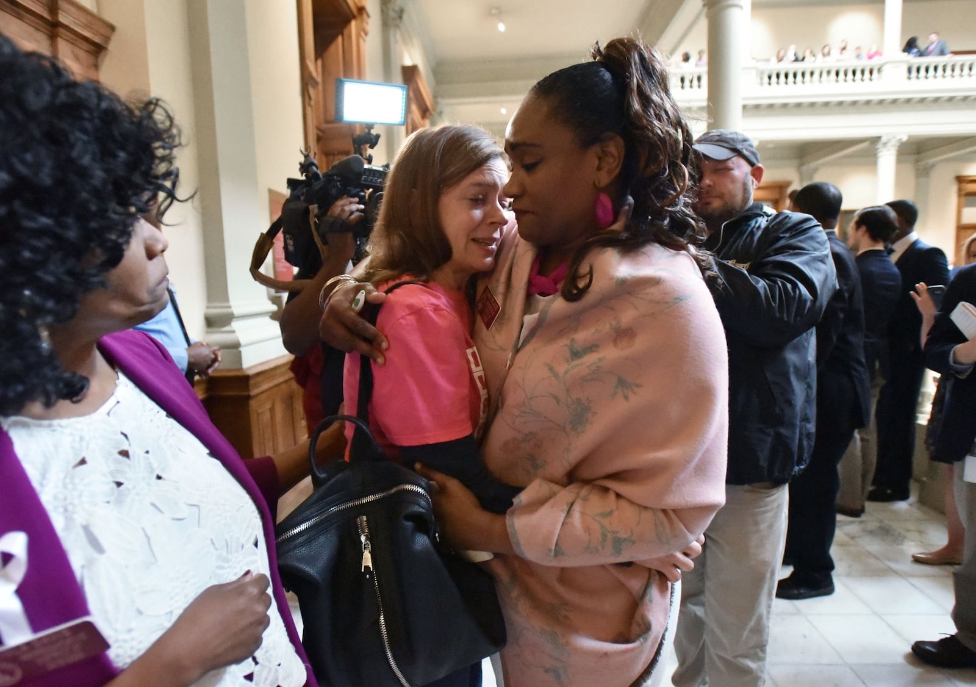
**Question:** The man in suit located at (832, 410) length in metres?
**Answer:** 1.70 metres.

**Question:** From the camera, how far is the black leather jacket located at (770, 338) in metres?
**Answer:** 1.82 metres.

**Question:** What is the length of the black leather jacket located at (770, 338) at its widest or tallest, whichever is longer in metres?
**Answer:** 0.73 metres.

